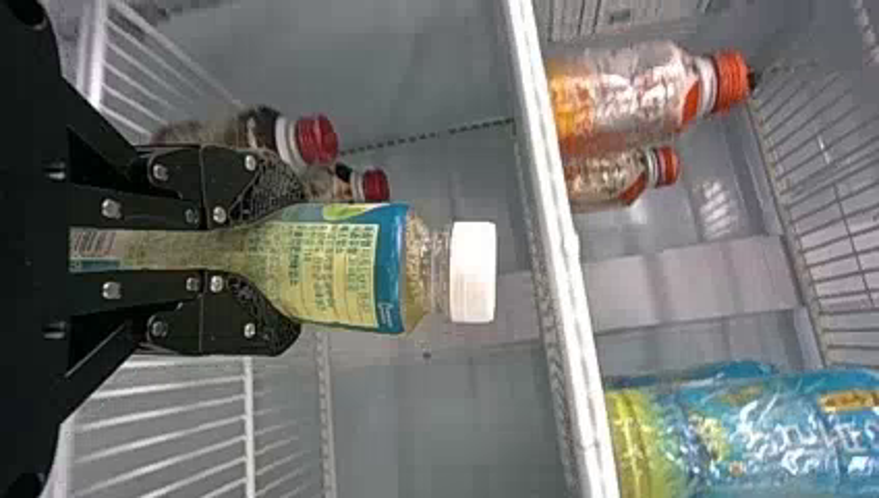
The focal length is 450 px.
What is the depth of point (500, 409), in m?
0.531
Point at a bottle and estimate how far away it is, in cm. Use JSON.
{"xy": [633, 92], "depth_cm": 27.7}
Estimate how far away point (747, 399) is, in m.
0.239
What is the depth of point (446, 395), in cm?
54.5
